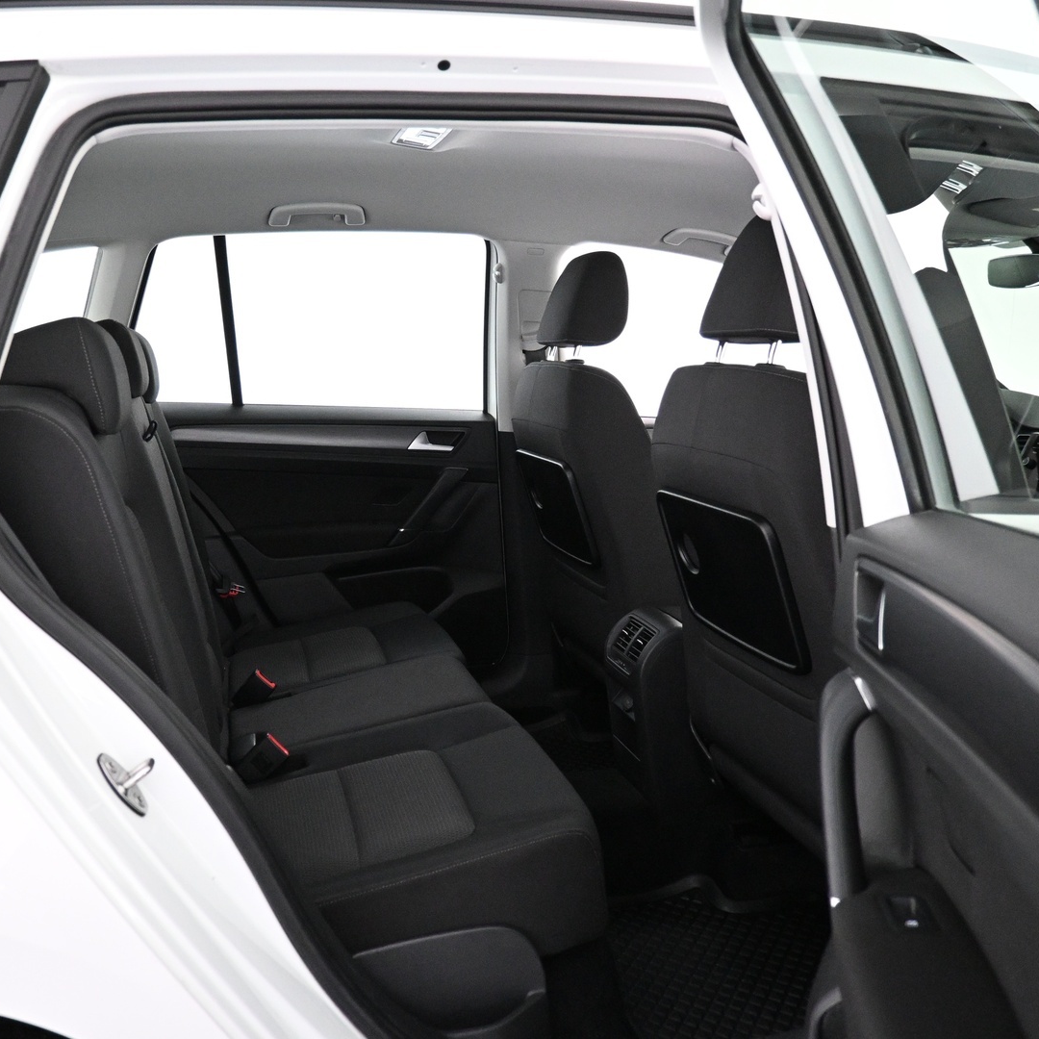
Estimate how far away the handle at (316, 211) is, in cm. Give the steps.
Edge pixels: (268, 215), (365, 214)
True size ≈ 20.4 cm
Size in the image = √((365 - 268)² + (215 - 214)²) = 97 px
Focal length ≈ 1040 px
Distance = focal length · true size / size in the image = 1040 · 20.4 / 97 = 218.7 cm
